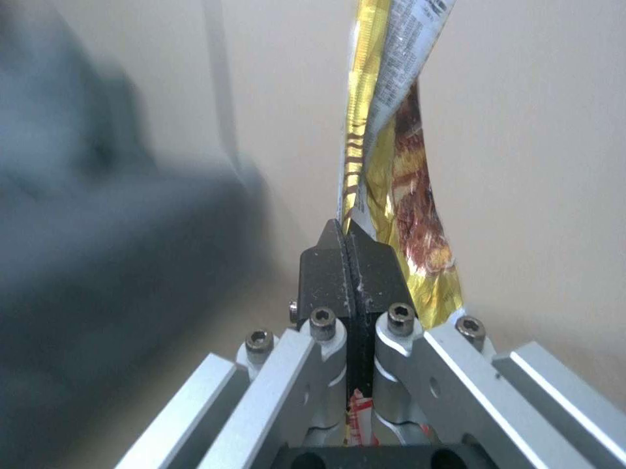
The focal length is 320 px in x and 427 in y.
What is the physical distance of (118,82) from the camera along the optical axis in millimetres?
1068

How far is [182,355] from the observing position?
2.156 feet

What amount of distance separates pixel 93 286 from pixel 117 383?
5.84 inches

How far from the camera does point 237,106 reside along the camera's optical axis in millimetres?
909

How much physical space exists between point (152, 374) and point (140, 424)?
0.095m

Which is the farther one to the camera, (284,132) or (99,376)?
(284,132)

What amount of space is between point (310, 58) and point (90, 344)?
0.667 m

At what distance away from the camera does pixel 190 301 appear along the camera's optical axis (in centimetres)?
81.1

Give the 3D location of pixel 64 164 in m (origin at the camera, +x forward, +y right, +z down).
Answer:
(0.667, -0.529, -0.115)

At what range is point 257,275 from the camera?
87.3 centimetres

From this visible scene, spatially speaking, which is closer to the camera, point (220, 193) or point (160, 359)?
point (160, 359)

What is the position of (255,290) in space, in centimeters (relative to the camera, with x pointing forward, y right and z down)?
(82.1, -15.0, 10.5)

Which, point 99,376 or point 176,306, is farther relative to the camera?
point 176,306

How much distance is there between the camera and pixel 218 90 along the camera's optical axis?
91.7 centimetres

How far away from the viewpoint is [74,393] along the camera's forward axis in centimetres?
59.3

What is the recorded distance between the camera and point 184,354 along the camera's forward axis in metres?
0.663

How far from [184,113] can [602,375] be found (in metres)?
1.118

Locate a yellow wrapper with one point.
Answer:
[398, 196]
